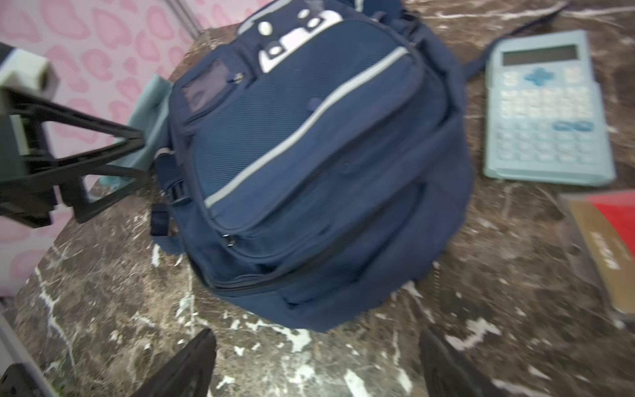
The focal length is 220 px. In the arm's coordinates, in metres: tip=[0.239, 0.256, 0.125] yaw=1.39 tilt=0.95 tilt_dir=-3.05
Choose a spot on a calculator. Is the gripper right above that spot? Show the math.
Calculator: at (545, 133)
Where the gripper would land: (354, 318)
Offset right in the picture ≈ 0.176 m
Offset up in the picture ≈ 0.137 m
Picture right, in the arm's axes = (cos(yaw), sin(yaw)) = (cos(1.39), sin(1.39)) = (0.180, 0.984)
Picture up, in the arm's axes = (-sin(yaw), cos(yaw)) = (-0.984, 0.180)
Move = offset right × picture right + offset up × picture up = 0.176 × (0.180, 0.984) + 0.137 × (-0.984, 0.180) = (-0.103, 0.198) m
Target = tip + move = (0.239, 0.256) + (-0.103, 0.198) = (0.136, 0.454) m
Distance to move = √((-0.103)² + 0.198²) = 0.223 m
Lined up (within 0.02 m)? 0.223 ≥ 0.02, so no
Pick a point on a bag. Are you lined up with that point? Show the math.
Bag: at (316, 174)
Where the gripper would land: (354, 318)
Offset right in the picture ≈ -0.018 m
Offset up in the picture ≈ 0.103 m
Picture right, in the arm's axes = (cos(yaw), sin(yaw)) = (cos(1.39), sin(1.39)) = (0.180, 0.984)
Picture up, in the arm's axes = (-sin(yaw), cos(yaw)) = (-0.984, 0.180)
Move = offset right × picture right + offset up × picture up = -0.018 × (0.180, 0.984) + 0.103 × (-0.984, 0.180) = (-0.105, 0.001) m
Target = tip + move = (0.239, 0.256) + (-0.105, 0.001) = (0.134, 0.257) m
Distance to move = √((-0.105)² + 0.001²) = 0.105 m
Lined up (within 0.02 m)? 0.105 ≥ 0.02, so no
